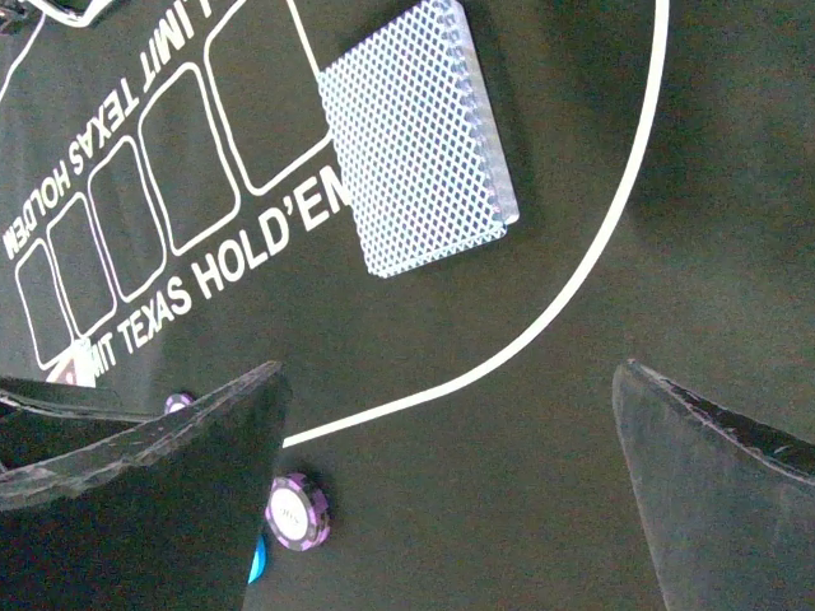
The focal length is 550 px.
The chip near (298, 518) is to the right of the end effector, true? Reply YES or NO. NO
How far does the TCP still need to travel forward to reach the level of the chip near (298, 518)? 1.3 cm
